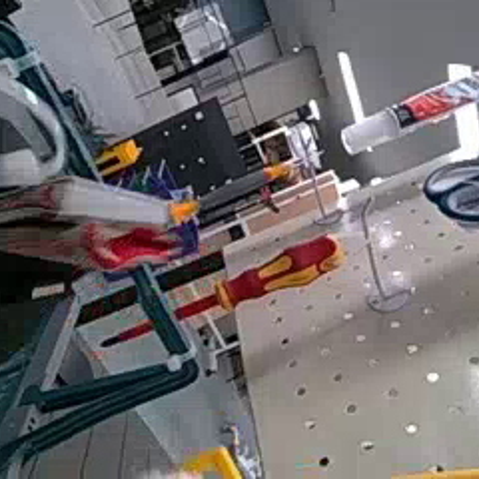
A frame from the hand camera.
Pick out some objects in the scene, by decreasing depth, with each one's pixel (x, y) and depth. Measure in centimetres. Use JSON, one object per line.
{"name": "yellow plastic part", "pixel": [124, 154], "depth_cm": 272.2}
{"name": "metal pegboard hook", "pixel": [328, 218], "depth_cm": 51.5}
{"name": "metal pegboard hook", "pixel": [384, 302], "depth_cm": 36.1}
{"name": "red yellow screwdriver", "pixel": [300, 264], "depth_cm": 31.9}

